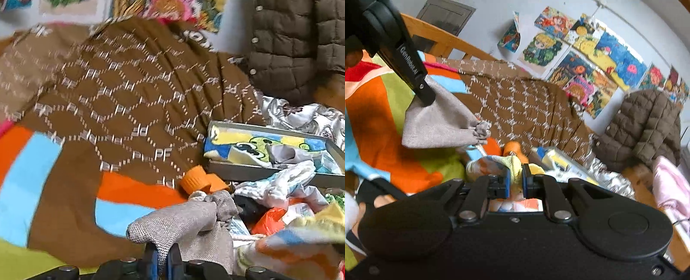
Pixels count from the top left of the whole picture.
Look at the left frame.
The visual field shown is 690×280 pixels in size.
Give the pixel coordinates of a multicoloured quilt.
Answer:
(9, 186)

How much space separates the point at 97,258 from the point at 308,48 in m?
0.957

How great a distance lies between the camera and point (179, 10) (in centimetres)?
113.4

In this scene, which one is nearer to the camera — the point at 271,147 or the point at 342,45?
the point at 271,147

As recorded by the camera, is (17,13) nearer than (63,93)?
No

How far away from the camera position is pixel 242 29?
1.229 meters

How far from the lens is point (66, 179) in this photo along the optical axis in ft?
1.052

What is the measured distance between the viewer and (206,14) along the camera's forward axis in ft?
3.820

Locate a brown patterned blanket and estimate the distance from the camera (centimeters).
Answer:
(140, 100), 63.1 centimeters

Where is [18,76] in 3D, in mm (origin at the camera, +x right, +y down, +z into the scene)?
(-372, -167, 594)

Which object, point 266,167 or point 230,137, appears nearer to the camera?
point 266,167

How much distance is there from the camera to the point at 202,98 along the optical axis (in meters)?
0.740

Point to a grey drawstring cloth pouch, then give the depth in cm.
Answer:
(189, 223), 14.4 cm

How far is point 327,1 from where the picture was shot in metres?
0.747

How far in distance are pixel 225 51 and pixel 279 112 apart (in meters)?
0.528

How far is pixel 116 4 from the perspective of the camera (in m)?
1.066

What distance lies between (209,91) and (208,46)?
21.2 centimetres

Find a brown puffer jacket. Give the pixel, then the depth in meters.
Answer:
(308, 25), 0.841 meters

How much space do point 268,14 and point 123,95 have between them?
0.674 metres

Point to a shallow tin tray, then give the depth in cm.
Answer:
(283, 156), 54.2 cm

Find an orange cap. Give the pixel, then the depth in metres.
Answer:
(196, 182), 0.423 metres

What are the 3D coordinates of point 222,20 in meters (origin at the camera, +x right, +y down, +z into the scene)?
(0.231, -0.559, 1.194)

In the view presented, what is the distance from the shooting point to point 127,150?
18.81 inches
